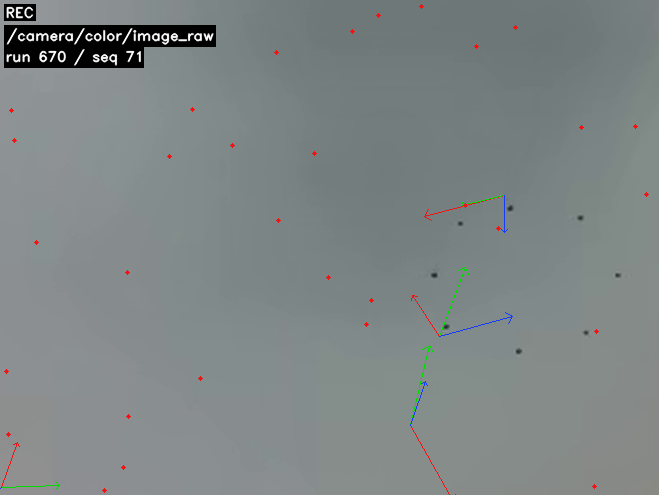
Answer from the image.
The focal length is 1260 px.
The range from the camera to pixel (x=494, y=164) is 19 inches.
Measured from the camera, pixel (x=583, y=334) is 21 inches away.
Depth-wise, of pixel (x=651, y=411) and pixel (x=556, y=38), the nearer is pixel (x=556, y=38).
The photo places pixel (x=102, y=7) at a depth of 17 inches.
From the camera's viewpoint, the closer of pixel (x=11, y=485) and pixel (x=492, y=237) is pixel (x=492, y=237).
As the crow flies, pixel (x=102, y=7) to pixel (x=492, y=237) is 7 inches.
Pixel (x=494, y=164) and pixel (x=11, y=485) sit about 12 inches from each other.
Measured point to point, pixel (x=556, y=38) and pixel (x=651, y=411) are 8 inches apart.
